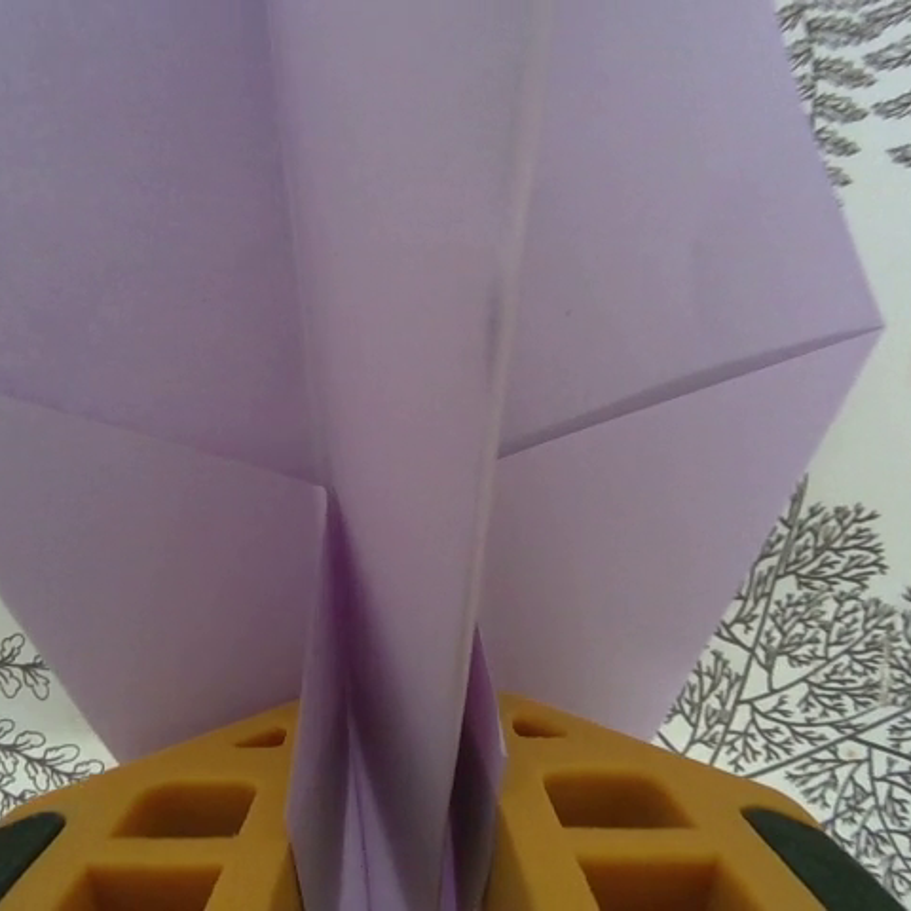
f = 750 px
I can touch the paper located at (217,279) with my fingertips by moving 21 mm to the left, 53 mm up and 17 mm forward.
